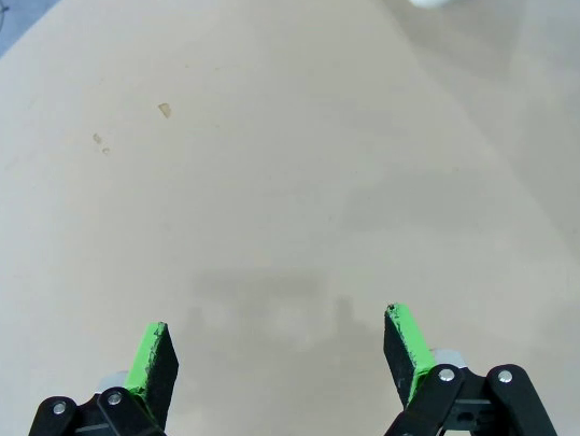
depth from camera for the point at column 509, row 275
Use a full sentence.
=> The distance between the lens and the point at column 509, row 275 is 23.1 cm.
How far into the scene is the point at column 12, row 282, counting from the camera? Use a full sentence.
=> As far as I can tell, the point at column 12, row 282 is 26.8 cm from the camera.
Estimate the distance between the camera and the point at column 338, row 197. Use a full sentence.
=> The estimated depth of the point at column 338, row 197 from the camera is 24.8 cm.
